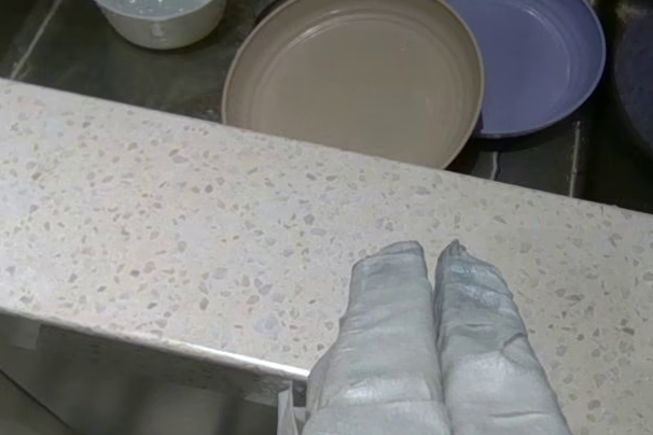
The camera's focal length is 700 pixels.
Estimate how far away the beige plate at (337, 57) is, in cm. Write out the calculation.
Physical size ~ 18.3 cm
Opposite edges: (246, 38), (483, 89)
Size in the image = sqrt((483 - 246)**2 + (89 - 38)**2) = 242 px
Distance = focal length * physical size / size in the image = 700 * 18.3 / 242 = 52.9 cm
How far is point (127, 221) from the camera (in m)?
0.255
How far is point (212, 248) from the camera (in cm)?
25.1
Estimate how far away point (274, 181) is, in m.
0.263
